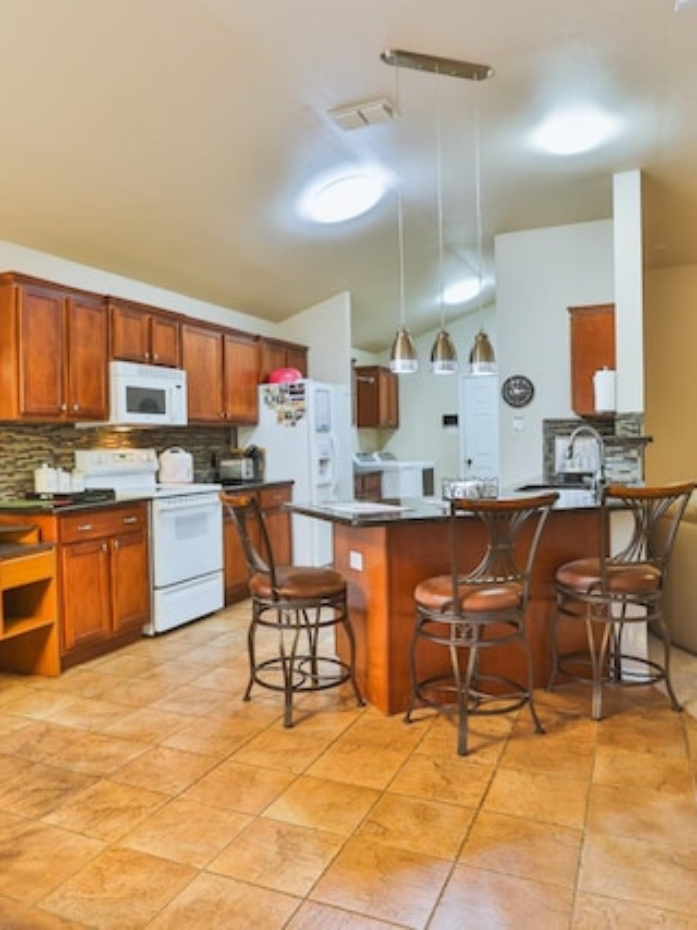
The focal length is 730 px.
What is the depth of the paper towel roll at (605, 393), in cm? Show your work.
Opposite edges: (604, 368), (604, 413)
True size ≈ 29.7 cm
Size in the image = 413 − 368 = 45 px
Depth = focal length × true size / size in the image = 730 × 29.7 / 45 = 481.8 cm
